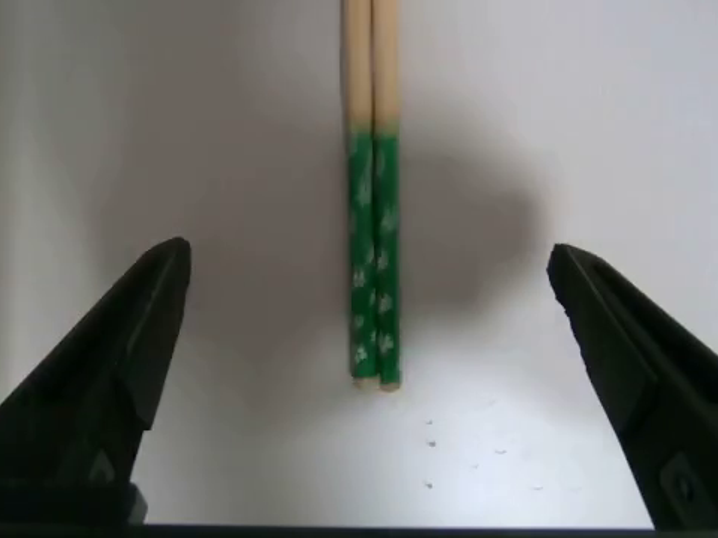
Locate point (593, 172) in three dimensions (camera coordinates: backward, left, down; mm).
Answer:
(-166, -78, -32)

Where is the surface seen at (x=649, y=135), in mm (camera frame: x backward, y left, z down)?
(-165, -97, -45)

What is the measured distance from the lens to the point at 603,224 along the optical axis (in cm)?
16.8

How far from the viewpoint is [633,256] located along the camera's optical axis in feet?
0.56

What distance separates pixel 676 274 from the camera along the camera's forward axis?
17.1 centimetres

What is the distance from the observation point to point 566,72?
0.523 feet

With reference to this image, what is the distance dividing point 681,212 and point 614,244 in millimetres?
25

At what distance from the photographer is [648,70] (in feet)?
0.53

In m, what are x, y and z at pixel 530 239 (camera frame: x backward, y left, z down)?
(-0.164, -0.056, -0.010)

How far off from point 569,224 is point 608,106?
0.04m

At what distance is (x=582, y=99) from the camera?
6.37 inches

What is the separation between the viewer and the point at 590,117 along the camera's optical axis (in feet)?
0.54

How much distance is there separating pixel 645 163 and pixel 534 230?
0.144 ft

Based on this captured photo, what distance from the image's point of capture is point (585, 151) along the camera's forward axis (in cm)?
16.5

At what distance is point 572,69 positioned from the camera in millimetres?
159
